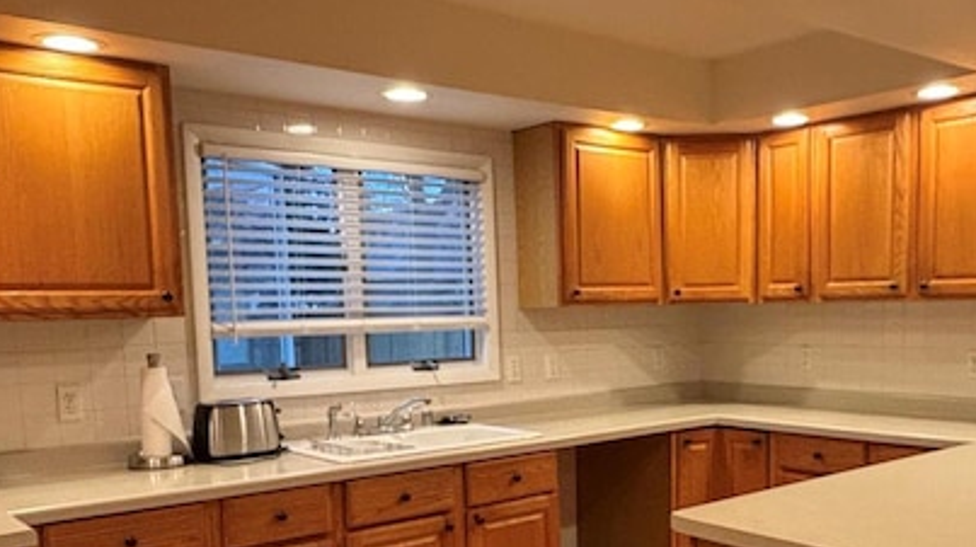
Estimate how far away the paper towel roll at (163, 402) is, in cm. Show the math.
Opposite edges: (156, 353), (156, 463)
Actual size ≈ 34.6 cm
Size in the image = 463 - 353 = 110 px
Focal length ≈ 970 px
Distance from the camera = focal length * actual size / size in the image = 970 * 34.6 / 110 = 305.1 cm
